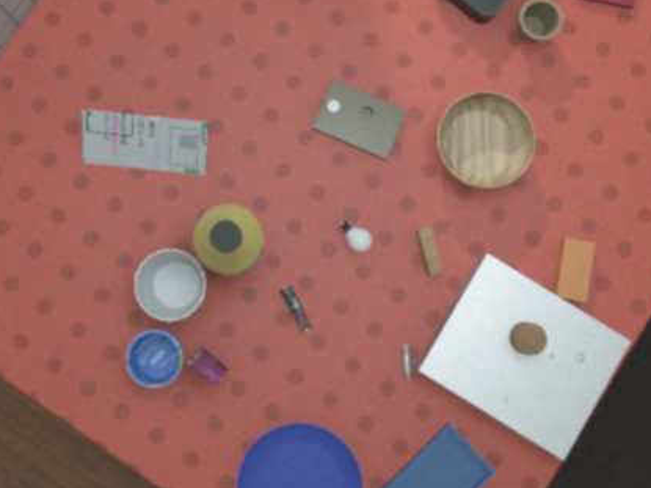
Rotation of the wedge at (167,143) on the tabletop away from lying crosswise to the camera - 6°
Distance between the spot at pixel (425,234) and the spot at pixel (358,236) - 0.072 m
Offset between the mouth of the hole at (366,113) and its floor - 0.010 m
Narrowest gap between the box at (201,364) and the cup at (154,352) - 0.007 m
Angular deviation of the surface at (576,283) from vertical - 90°
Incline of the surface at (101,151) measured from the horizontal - 35°
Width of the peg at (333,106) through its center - 0.013 m
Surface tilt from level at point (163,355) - 0°
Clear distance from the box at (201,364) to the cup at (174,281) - 0.034 m
